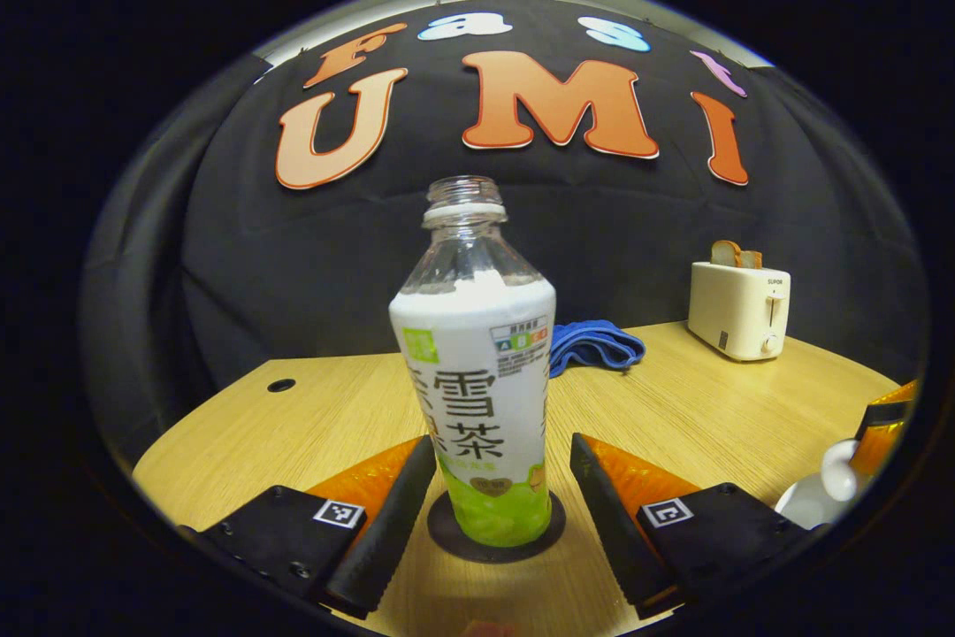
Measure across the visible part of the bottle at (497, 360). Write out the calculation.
Physical span ~ 4.8 cm
Endpoints: (405, 359), (547, 362)
Span in the image = sqrt((547 - 405)**2 + (362 - 359)**2) = 142 px
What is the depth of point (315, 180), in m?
0.352
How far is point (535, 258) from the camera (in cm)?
42.7
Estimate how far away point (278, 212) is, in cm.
36.0
